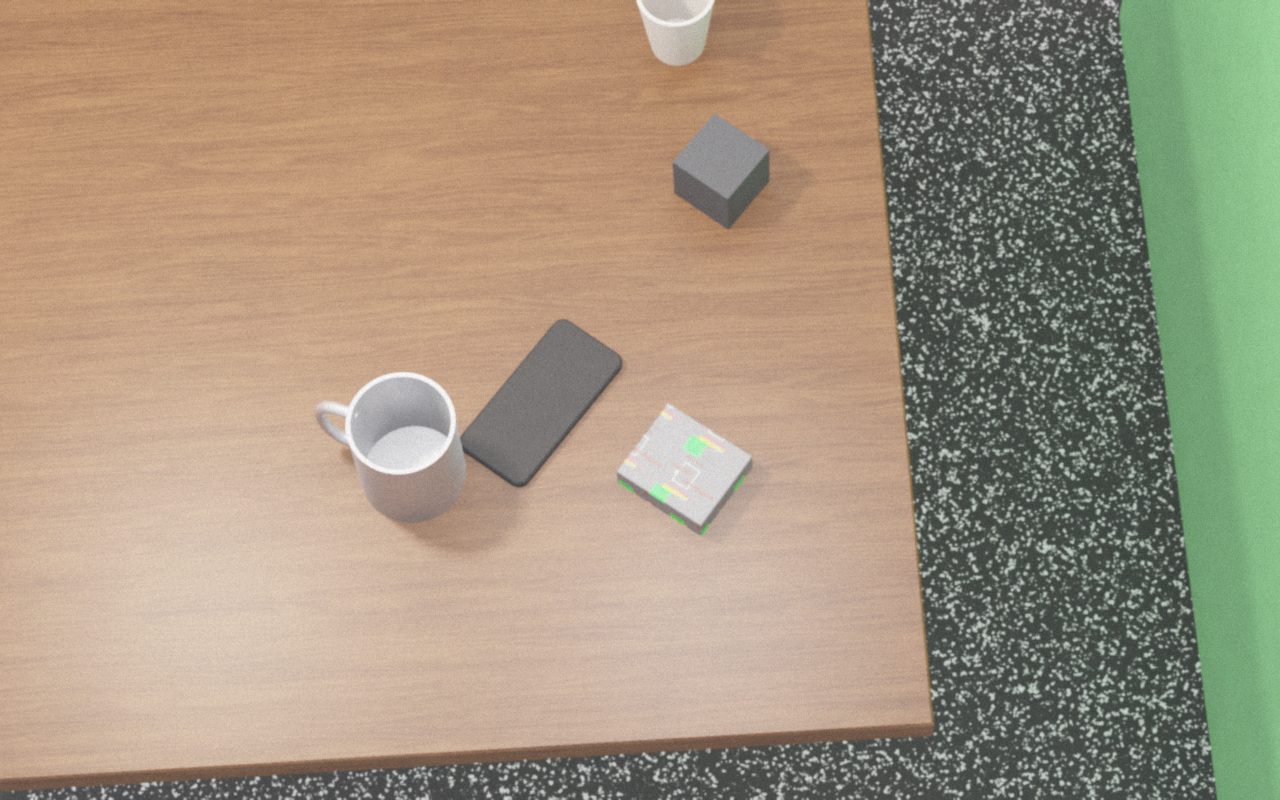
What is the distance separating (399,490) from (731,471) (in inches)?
10.54

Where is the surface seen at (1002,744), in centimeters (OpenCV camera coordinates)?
(37.2, 35.4, 338.6)

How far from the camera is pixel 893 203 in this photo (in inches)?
143.16

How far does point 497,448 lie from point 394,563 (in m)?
0.126

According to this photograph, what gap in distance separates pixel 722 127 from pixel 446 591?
451mm

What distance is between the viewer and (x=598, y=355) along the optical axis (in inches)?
106.88

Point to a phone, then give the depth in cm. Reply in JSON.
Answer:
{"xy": [540, 403], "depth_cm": 269.9}

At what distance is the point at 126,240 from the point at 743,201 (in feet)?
1.709

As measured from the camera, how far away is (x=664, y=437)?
104.93 inches

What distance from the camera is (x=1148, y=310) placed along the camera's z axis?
3.574 m

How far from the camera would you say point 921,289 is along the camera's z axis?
3594mm

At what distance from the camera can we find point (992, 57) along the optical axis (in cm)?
370.4

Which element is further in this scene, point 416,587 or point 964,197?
point 964,197

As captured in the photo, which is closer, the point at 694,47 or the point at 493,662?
the point at 493,662

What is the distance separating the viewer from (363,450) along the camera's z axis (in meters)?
2.670

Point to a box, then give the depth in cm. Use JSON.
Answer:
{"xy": [684, 469], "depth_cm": 265.4}

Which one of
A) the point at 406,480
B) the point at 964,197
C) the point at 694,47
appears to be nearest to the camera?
the point at 406,480

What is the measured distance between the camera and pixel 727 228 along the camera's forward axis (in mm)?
2764

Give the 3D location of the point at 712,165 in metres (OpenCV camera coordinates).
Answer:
(0.060, -0.194, 2.725)
